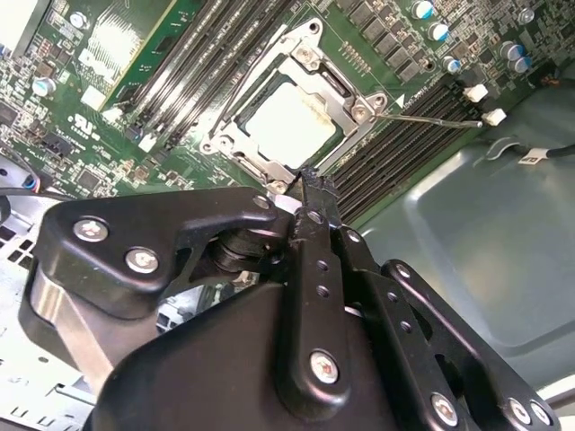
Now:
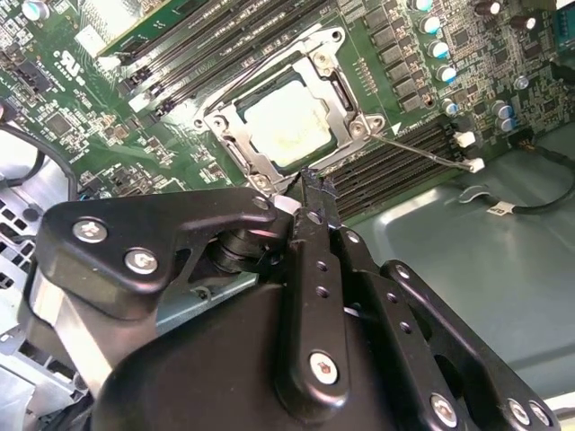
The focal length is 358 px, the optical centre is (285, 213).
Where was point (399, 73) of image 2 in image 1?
[387, 45]
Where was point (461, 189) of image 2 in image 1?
[488, 145]
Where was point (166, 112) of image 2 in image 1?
[174, 145]
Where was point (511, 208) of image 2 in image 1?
[545, 153]
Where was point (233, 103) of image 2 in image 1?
[232, 120]
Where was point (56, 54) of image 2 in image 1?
[70, 119]
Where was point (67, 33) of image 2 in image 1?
[74, 98]
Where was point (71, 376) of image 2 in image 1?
hidden
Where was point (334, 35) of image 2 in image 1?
[312, 27]
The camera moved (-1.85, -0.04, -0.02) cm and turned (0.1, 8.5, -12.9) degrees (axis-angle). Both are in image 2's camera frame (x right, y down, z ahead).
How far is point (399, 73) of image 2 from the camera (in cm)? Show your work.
Match in image 1: (387, 45)
Lens distortion: small
Without the rotation = (387, 45) rotated by (-0.1, -8.5, 12.9) degrees = (365, 72)
Shift in x = 365 − 399 = -34 px
Pixels from centre = 365 − 285 = 80 px
Depth = (focal length × move right − pixels from centre × move ahead) ÷ shift = (358 × (-1.85) − 80 × (-0.02)) ÷ (-34) = (-662.3 − (-1.6)) ÷ (-34) = -660.7 ÷ (-34) = 19.4 cm
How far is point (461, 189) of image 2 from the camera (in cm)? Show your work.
Match in image 1: (488, 145)
Lens distortion: small
Without the rotation = (488, 145) rotated by (-0.1, -8.5, 12.9) degrees = (432, 188)
Shift in x = 432 − 461 = -29 px
Pixels from centre = 432 − 285 = 147 px
Depth = (focal length × move right − pixels from centre × move ahead) ÷ shift = (358 × (-1.85) − 147 × (-0.02)) ÷ (-29) = (-662.3 − (-2.94)) ÷ (-29) = -659.36 ÷ (-29) = 22.7 cm
